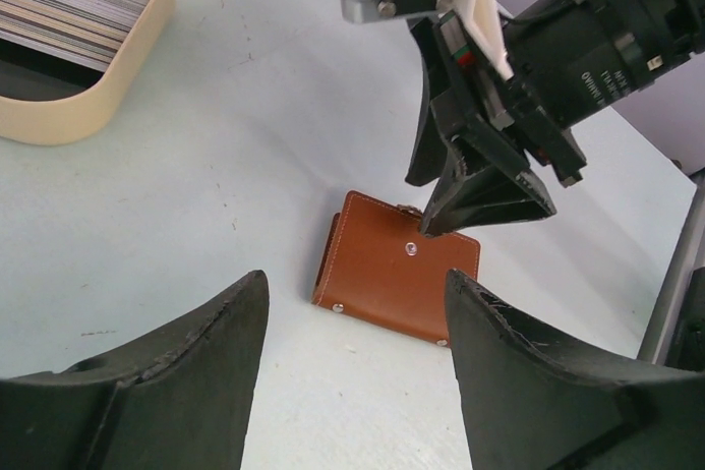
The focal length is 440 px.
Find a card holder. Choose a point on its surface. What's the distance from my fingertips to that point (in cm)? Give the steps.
Where the fingertips would meet: pixel (355, 279), depth ≈ 14.9 cm
Card holder: pixel (386, 266), depth ≈ 28.3 cm
Ahead = object depth - fingertip depth = 28.3 - 14.9 = 13.4 cm
Right of the fingertips ≈ 1.8 cm
Down from the fingertips ≈ 0.7 cm
Straight-line distance = √(ahead² + right² + down²) = √(13.4² + 1.8² + 0.7²) = 13.5 cm
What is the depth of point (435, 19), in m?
0.194
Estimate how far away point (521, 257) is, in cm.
35.9
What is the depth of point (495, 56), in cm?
16.4
